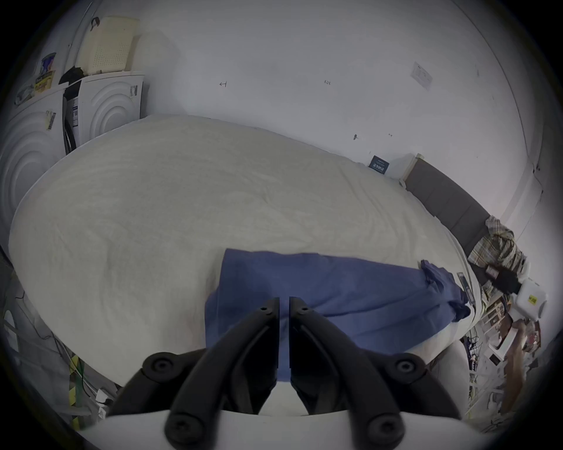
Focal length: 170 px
Query: How far does the spot at (375, 178) lie from the point of view of this shot in cm? Use a full sentence.
Result: The z-distance from the camera to the spot at (375, 178) is 89.2 cm.
Query: I'd like to know which is nearer the camera: the spot at (260, 89) or the spot at (195, 127). Use a full sentence.
Result: Of the two, the spot at (260, 89) and the spot at (195, 127), the one nearest the camera is the spot at (195, 127).
Query: Looking at this photo, is the spot at (383, 320) or the spot at (342, 149) farther from where the picture was taken? Use a full sentence.
Result: Between the spot at (383, 320) and the spot at (342, 149), the greater distance from the camera belongs to the spot at (342, 149).
Query: Is the spot at (270, 119) nearer to the point the photo was taken from than the spot at (400, 177)?
Result: yes
